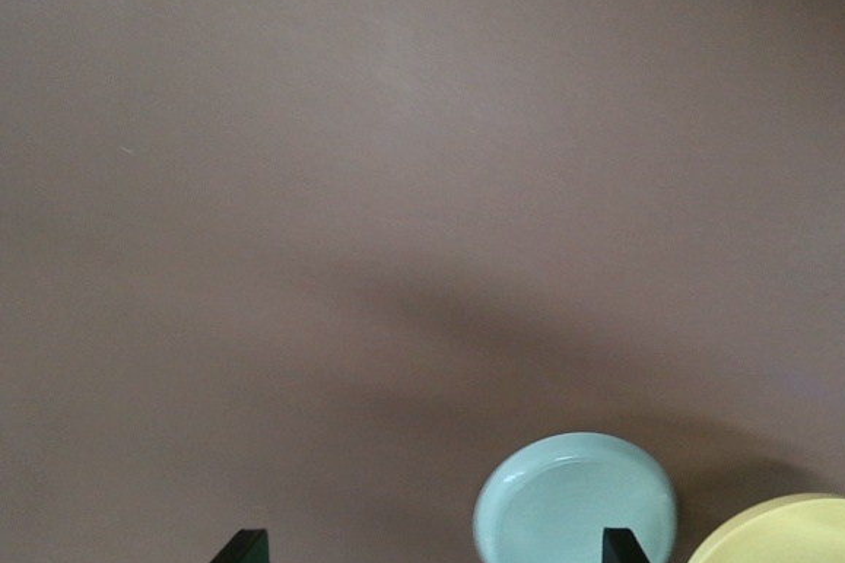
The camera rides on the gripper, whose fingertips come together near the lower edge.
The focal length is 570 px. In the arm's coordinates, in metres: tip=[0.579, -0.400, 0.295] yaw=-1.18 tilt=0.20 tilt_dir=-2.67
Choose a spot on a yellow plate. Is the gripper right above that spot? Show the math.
Yellow plate: at (806, 560)
Where the gripper would land: (451, 296)
Gap right in the image: about 0.290 m
Gap up in the image: about -0.220 m
Image right, in the arm's axes = (cos(yaw), sin(yaw)) = (cos(-1.18), sin(-1.18)) = (0.381, -0.925)
Image up, in the arm's axes = (-sin(yaw), cos(yaw)) = (0.925, 0.381)
Move = gap right * image right + gap up * image up = 0.290 * (0.381, -0.925) + (-0.220) * (0.925, 0.381) = (-0.093, -0.352) m
Target = tip + move = (0.579, -0.400) + (-0.093, -0.352) = (0.486, -0.752) m
Length of the move = sqrt((-0.093)^2 + (-0.352)^2) = 0.364 m
Lined up (within 0.02 m)? 0.364 >= 0.02, so no
